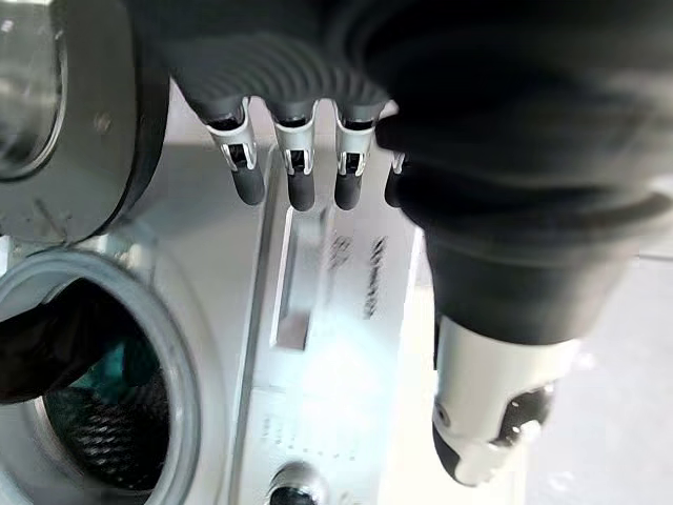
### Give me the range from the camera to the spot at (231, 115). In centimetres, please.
Somewhere near 12.0 centimetres.

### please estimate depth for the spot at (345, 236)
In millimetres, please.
Roughly 278 millimetres from the viewpoint.

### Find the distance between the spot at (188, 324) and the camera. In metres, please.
It's about 0.309 metres away.

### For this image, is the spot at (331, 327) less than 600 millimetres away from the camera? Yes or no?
Yes

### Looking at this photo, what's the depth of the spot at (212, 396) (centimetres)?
Estimated at 30.4 centimetres.

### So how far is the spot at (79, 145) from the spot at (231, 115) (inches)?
About 7.1 inches apart.

